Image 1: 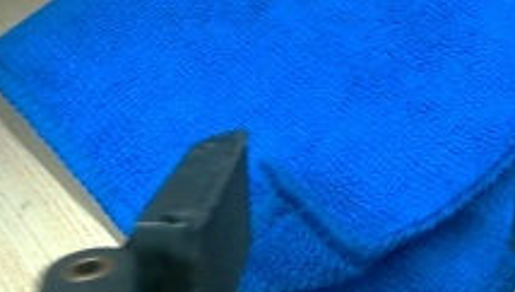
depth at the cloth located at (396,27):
15 cm
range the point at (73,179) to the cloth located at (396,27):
10 cm
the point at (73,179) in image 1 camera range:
16 cm
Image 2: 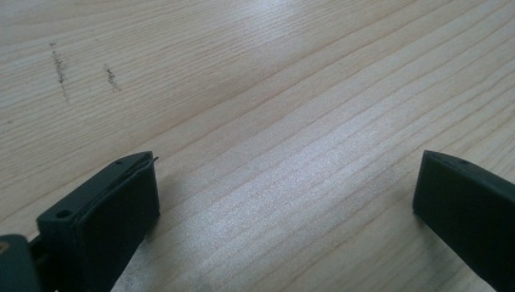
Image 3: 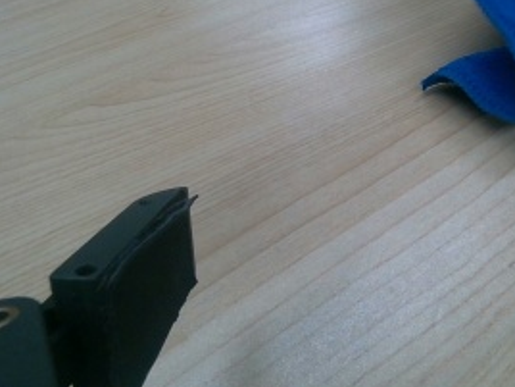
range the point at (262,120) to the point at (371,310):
10 cm
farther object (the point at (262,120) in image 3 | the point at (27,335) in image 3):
the point at (262,120) in image 3
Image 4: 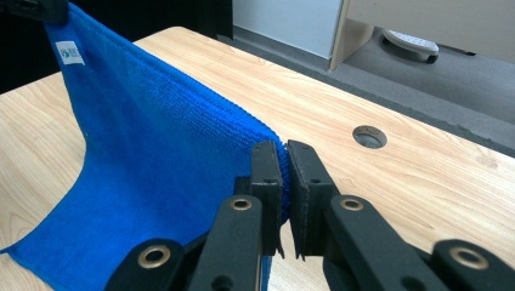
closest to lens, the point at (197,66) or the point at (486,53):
the point at (197,66)
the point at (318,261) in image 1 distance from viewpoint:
10 cm
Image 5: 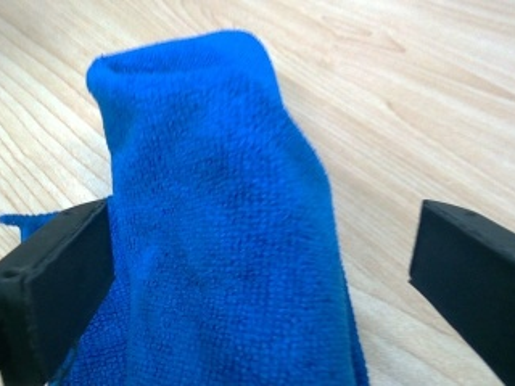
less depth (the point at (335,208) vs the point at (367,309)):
the point at (367,309)
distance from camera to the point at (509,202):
17 cm
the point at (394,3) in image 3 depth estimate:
23 cm
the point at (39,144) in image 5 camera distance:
18 cm
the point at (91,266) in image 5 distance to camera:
8 cm
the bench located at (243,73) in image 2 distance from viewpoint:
12 cm
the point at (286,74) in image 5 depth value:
21 cm
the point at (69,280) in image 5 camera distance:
7 cm
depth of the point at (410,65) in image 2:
13 cm
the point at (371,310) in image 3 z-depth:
13 cm
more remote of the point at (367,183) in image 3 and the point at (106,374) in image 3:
the point at (367,183) in image 3
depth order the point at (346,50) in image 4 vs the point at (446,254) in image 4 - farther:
the point at (346,50) in image 4
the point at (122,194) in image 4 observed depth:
31 cm
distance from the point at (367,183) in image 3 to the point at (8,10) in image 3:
24 cm
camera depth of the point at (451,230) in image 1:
10 cm
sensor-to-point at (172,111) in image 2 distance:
12 cm
